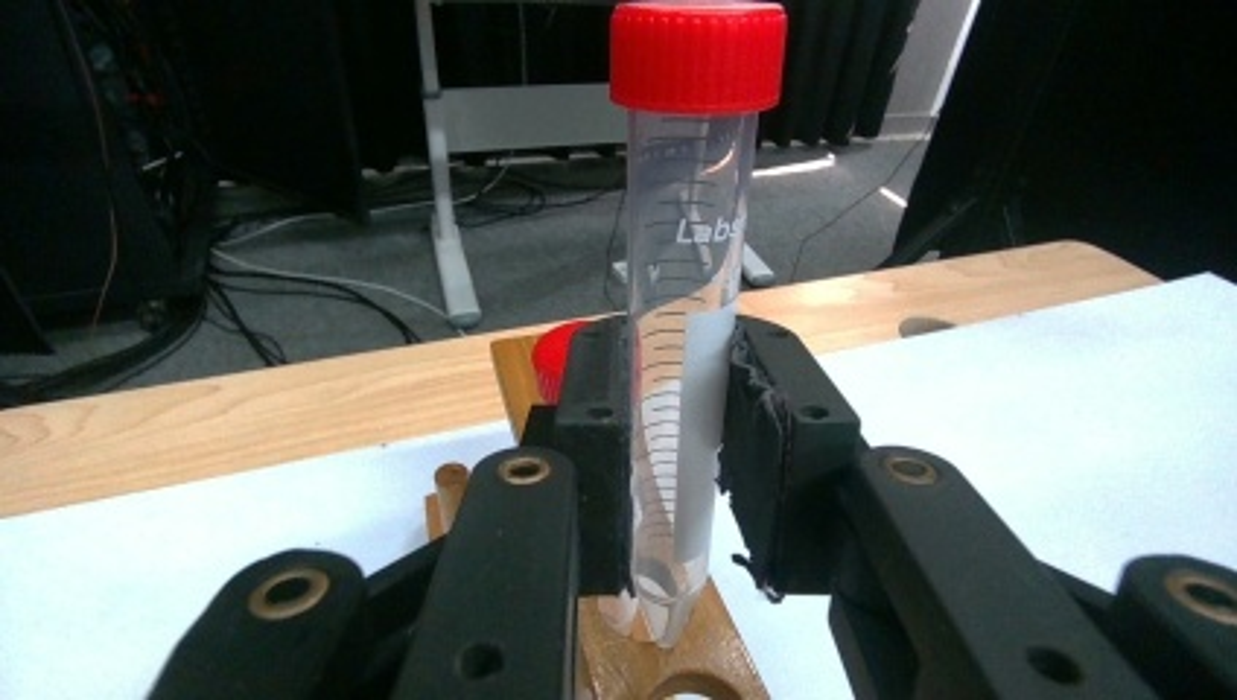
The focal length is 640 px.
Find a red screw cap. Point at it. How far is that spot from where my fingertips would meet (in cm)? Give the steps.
Where the fingertips would meet: at (672, 393), depth ≈ 11.4 cm
Red screw cap: at (698, 53), depth ≈ 6.7 cm
Forward = object depth − fingertip depth = 6.7 − 11.4 = -4.7 cm
Right of the fingertips ≈ -0.1 cm
Down from the fingertips ≈ -3.9 cm
Straight-line distance = √(forward² + right² + down²) = √((-4.7)² + (-0.1)² + (-3.9)²) = 6.1 cm
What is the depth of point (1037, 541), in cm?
27.0
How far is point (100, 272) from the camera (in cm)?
109.9
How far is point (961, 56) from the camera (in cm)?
123.8
